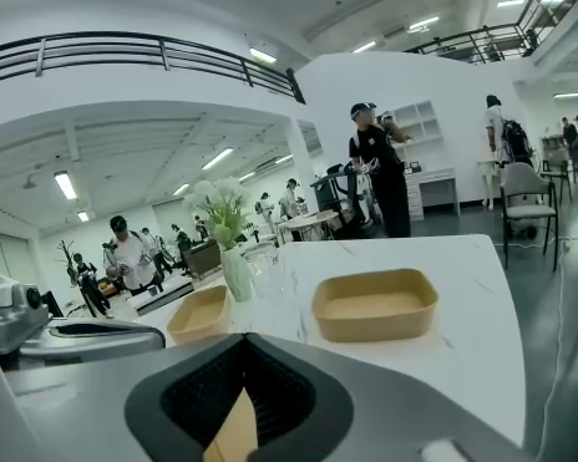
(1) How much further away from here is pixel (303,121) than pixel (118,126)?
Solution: 2.02 meters
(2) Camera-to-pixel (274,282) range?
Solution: 0.40 meters
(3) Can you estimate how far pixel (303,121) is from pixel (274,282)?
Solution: 4.09 meters
